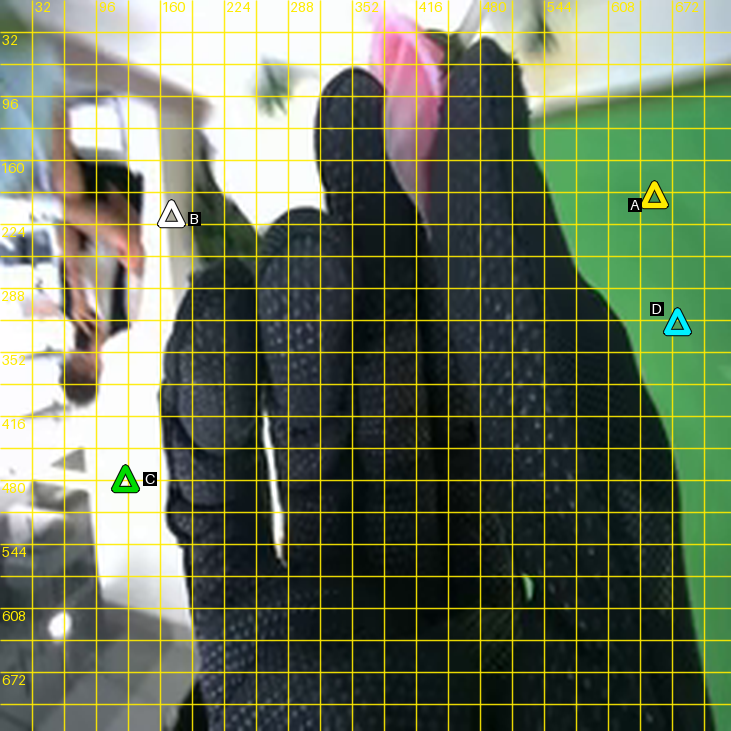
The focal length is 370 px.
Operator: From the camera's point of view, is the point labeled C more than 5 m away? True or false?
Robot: False.
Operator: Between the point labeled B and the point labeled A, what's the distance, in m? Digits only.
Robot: 2.80
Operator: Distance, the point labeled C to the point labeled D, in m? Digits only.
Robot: 3.76
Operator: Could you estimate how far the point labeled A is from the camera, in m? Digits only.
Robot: 0.96
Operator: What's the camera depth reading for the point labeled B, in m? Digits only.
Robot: 2.67
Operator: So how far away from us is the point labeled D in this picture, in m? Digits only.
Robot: 0.98
